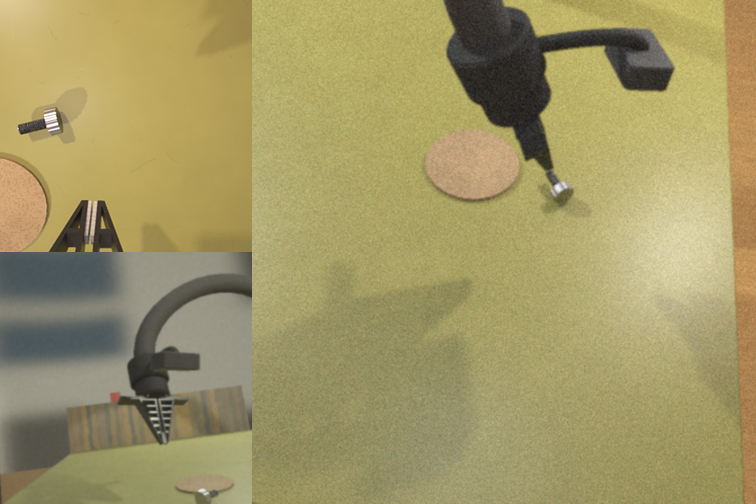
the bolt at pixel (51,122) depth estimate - 6.6in
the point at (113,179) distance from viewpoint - 8.3in
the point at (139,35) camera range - 7.5in
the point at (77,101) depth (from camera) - 7.5in
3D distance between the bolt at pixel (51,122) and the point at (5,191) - 3.4in
